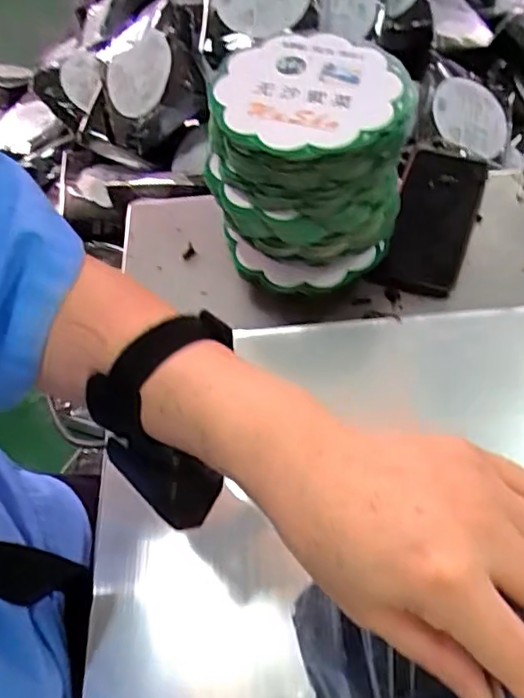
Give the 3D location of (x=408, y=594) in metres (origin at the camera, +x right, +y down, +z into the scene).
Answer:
(0.051, 0.086, 0.208)

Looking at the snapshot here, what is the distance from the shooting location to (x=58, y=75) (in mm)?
1160

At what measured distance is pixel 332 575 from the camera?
0.226 m

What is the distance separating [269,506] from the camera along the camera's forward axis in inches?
9.54

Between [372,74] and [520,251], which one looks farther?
[520,251]

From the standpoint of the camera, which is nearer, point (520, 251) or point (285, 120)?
point (285, 120)

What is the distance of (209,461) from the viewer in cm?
26.3

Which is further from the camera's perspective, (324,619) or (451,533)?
(324,619)

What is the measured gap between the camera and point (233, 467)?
25.3 cm

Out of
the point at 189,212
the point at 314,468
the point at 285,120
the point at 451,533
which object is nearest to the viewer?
the point at 451,533

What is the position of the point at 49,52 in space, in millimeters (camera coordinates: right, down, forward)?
(-617, -863, 1795)

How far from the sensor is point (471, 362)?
1.613 feet

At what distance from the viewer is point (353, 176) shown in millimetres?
416

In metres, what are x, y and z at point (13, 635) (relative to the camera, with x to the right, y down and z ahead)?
(-0.134, 0.155, 0.334)

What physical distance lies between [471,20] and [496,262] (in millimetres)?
760

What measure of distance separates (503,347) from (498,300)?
0.045 m

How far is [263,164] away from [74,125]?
2.805 feet

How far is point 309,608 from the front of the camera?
14.36 inches

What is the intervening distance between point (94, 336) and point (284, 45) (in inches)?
11.22

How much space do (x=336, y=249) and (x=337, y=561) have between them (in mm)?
287

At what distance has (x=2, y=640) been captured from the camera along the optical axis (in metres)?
0.326

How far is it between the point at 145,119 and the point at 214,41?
0.187 metres

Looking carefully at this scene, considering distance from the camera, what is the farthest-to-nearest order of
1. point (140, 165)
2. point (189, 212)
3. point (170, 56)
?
point (140, 165) → point (170, 56) → point (189, 212)
